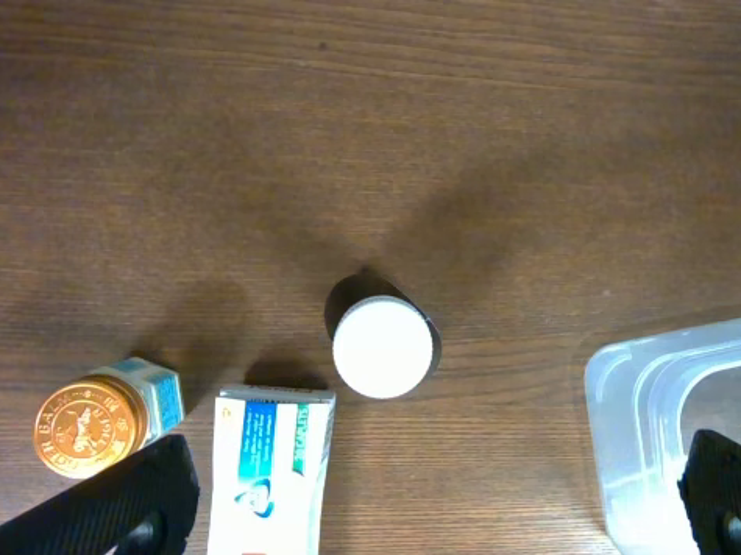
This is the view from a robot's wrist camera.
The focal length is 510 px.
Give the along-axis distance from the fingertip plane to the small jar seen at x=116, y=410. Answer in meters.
0.084

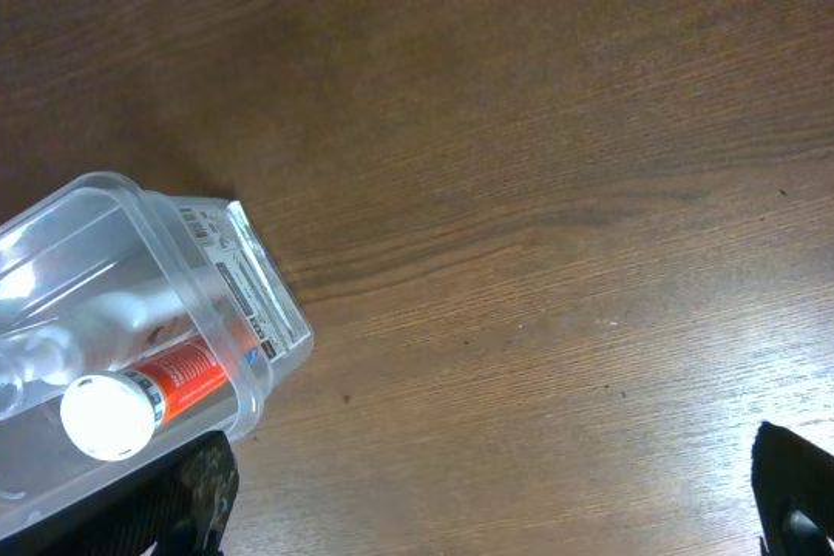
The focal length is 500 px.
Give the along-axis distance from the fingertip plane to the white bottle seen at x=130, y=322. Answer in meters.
0.124

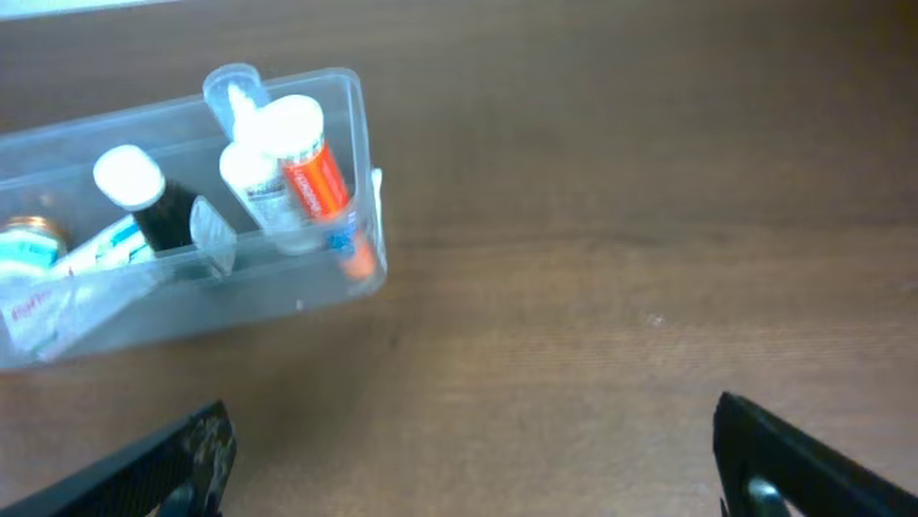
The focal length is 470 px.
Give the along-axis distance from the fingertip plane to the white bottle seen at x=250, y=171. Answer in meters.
0.201

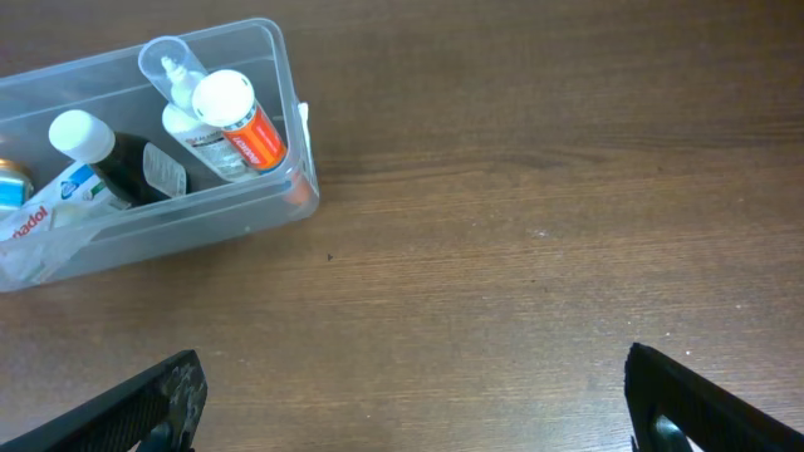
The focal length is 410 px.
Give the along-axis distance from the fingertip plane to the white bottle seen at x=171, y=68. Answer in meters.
0.178

